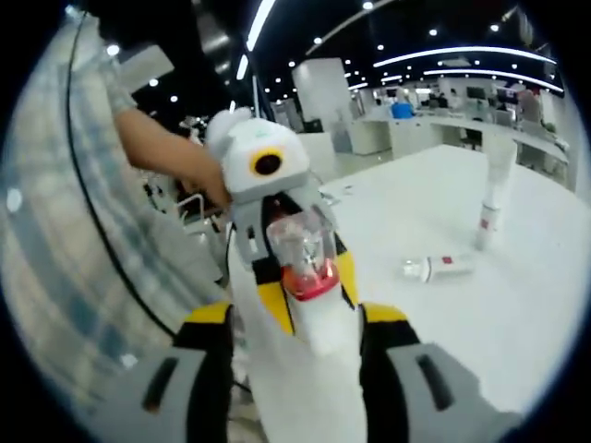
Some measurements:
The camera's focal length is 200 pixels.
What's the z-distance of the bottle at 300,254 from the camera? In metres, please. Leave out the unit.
0.112
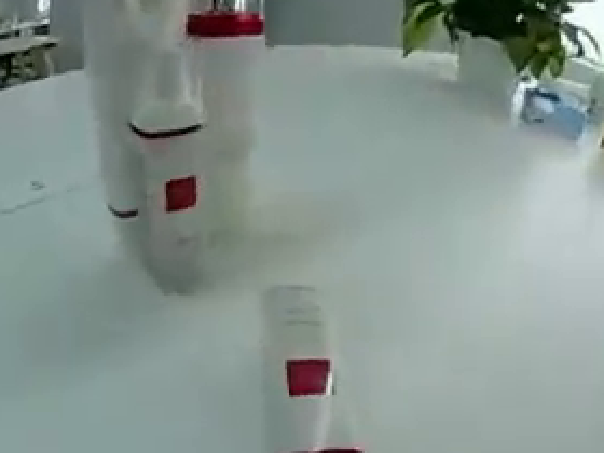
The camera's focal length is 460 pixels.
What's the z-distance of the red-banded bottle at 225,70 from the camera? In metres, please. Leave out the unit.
0.209
